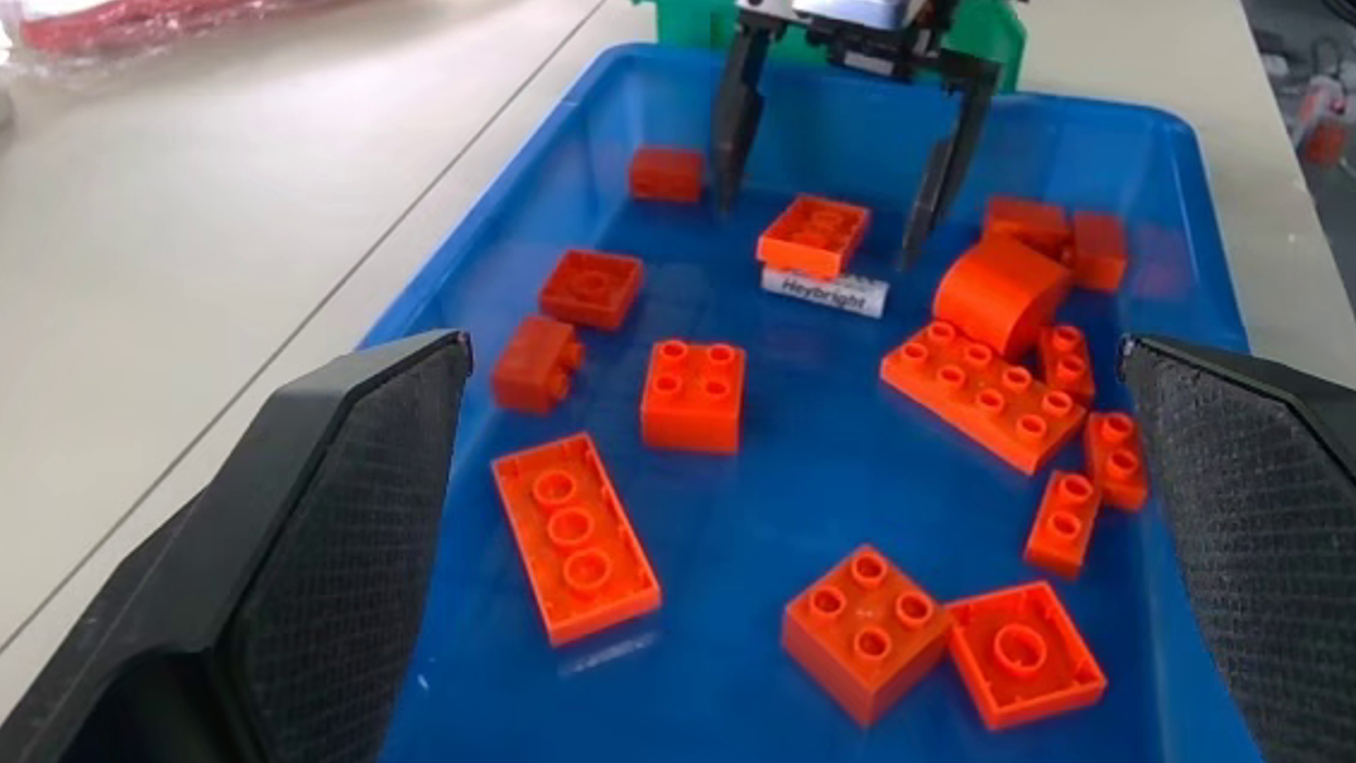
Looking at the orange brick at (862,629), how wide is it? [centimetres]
about 3.2cm
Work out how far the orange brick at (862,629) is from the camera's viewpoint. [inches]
about 8.8in
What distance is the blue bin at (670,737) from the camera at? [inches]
about 8.8in
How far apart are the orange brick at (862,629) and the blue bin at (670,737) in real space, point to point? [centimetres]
about 5.2cm
